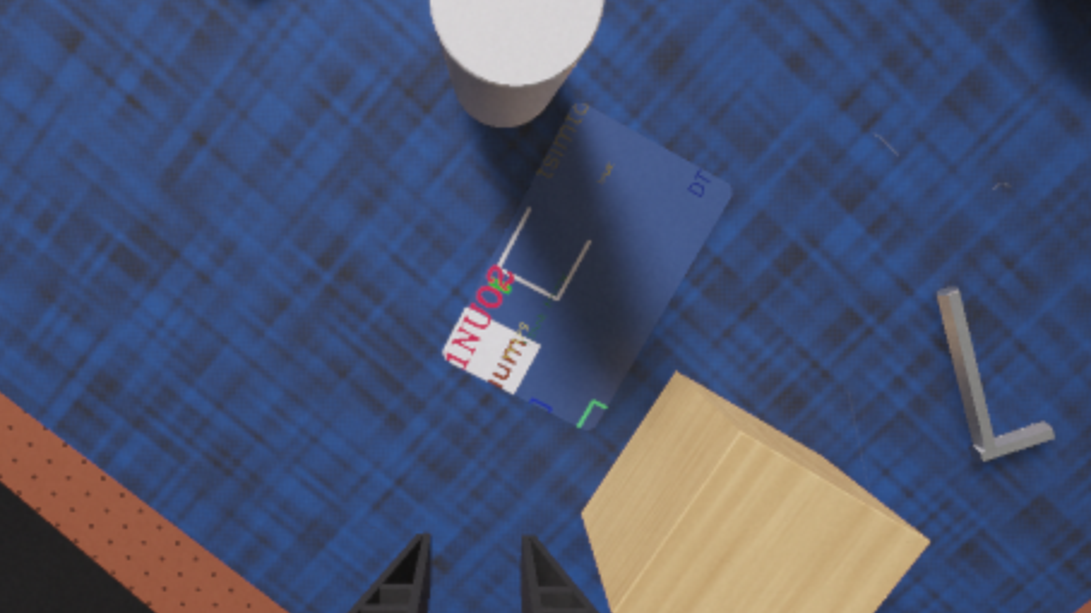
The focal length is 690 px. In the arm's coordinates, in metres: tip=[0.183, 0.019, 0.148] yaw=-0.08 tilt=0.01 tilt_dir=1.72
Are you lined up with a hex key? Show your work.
Hex key: at (974, 388)
Where the gripper would land: (478, 431)
Offset right in the image ≈ 0.151 m
Offset up in the image ≈ 0.019 m
Image right, in the arm's axes = (cos(yaw), sin(yaw)) = (cos(-0.08), sin(-0.08)) = (0.997, -0.080)
Image up, in the arm's axes = (-sin(yaw), cos(yaw)) = (0.080, 0.997)
Move = offset right * image right + offset up * image up = 0.151 * (0.997, -0.080) + 0.019 * (0.080, 0.997) = (0.152, 0.007) m
Target = tip + move = (0.183, 0.019) + (0.152, 0.007) = (0.335, 0.026) m
Distance to move = sqrt(0.152^2 + 0.007^2) = 0.152 m
Lined up (within 0.02 m)? 0.152 >= 0.02, so no
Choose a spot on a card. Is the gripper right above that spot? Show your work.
Card: at (587, 268)
Where the gripper would land: (478, 431)
Offset right in the image ≈ 0.032 m
Offset up in the image ≈ 0.053 m
Image right, in the arm's axes = (cos(yaw), sin(yaw)) = (cos(-0.08), sin(-0.08)) = (0.997, -0.080)
Image up, in the arm's axes = (-sin(yaw), cos(yaw)) = (0.080, 0.997)
Move = offset right * image right + offset up * image up = 0.032 * (0.997, -0.080) + 0.053 * (0.080, 0.997) = (0.036, 0.050) m
Target = tip + move = (0.183, 0.019) + (0.036, 0.050) = (0.219, 0.069) m
Distance to move = sqrt(0.036^2 + 0.050^2) = 0.062 m
Lined up (within 0.02 m)? 0.062 >= 0.02, so no
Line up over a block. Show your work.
Block: at (741, 544)
Where the gripper would land: (478, 431)
Offset right in the image ≈ 0.064 m
Offset up in the image ≈ -0.007 m
Image right, in the arm's axes = (cos(yaw), sin(yaw)) = (cos(-0.08), sin(-0.08)) = (0.997, -0.080)
Image up, in the arm's axes = (-sin(yaw), cos(yaw)) = (0.080, 0.997)
Move = offset right * image right + offset up * image up = 0.064 * (0.997, -0.080) + (-0.007) * (0.080, 0.997) = (0.063, -0.012) m
Target = tip + move = (0.183, 0.019) + (0.063, -0.012) = (0.246, 0.007) m
Distance to move = sqrt(0.063^2 + (-0.012)^2) = 0.064 m
Lined up already (within 0.02 m)? 0.064 >= 0.02, so no
